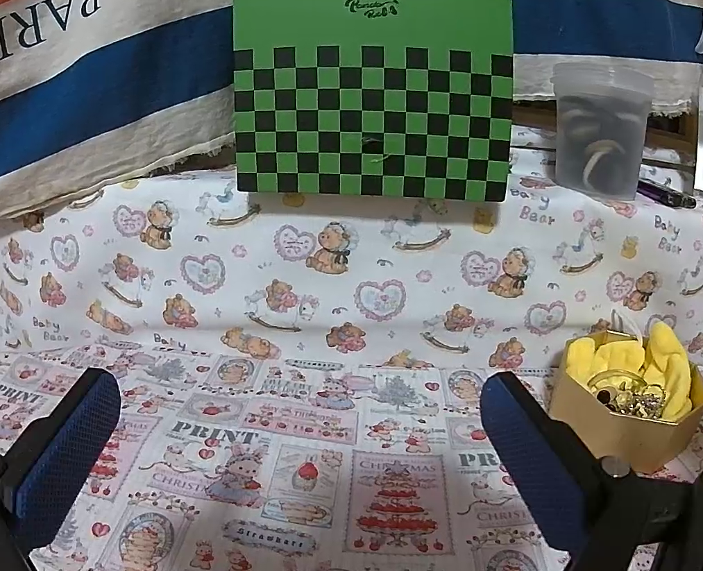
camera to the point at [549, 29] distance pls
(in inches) Maybe 12.4 in.
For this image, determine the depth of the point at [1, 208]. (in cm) It's 27.0 cm away.
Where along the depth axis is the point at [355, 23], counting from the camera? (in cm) Its depth is about 21.6 cm.
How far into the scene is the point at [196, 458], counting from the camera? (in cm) The camera is 22.1 cm from the point at [196, 458].
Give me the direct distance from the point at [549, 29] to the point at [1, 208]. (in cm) Somewhere around 52.3 cm.
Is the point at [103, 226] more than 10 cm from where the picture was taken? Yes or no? yes
